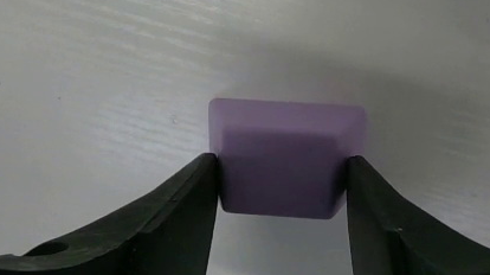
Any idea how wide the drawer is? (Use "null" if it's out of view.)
null

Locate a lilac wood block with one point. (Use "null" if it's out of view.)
(287, 140)

